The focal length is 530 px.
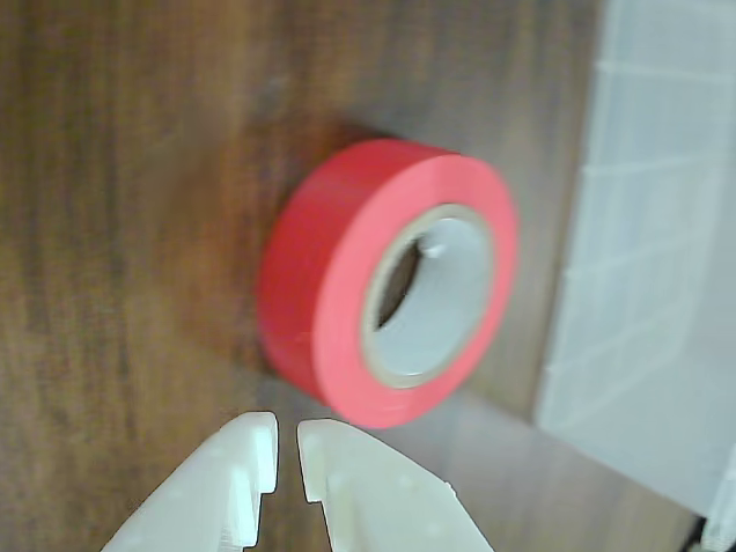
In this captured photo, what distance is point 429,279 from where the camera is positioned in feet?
0.602

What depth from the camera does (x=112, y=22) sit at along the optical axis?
0.352 ft

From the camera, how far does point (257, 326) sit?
15.8 cm

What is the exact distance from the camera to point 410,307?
0.185 meters

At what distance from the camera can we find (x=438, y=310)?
0.605 feet

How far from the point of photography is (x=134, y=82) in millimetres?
116

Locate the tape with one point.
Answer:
(345, 289)

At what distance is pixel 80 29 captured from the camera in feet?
0.338

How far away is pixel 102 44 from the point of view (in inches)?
4.24

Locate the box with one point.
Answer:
(669, 265)
